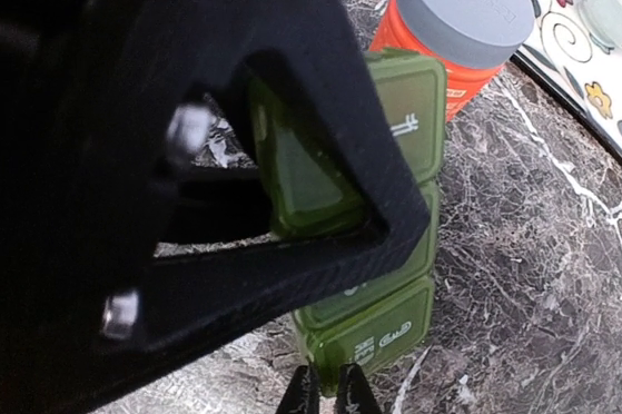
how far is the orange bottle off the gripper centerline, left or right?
Close to 4.2 cm right.
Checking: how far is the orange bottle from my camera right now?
The camera is 11.1 cm from the orange bottle.
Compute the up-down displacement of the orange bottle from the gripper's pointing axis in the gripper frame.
That's 9.1 cm up, gripper frame.
